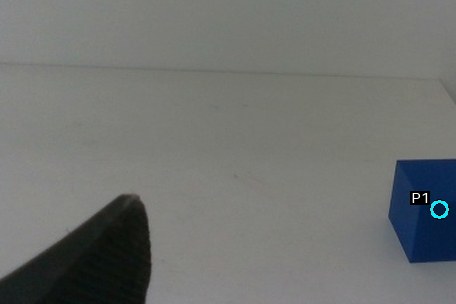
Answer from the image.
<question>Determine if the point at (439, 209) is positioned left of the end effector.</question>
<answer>nope</answer>
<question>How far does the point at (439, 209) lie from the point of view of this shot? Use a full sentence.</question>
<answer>The camera depth at the point at (439, 209) is 0.355 m.</answer>
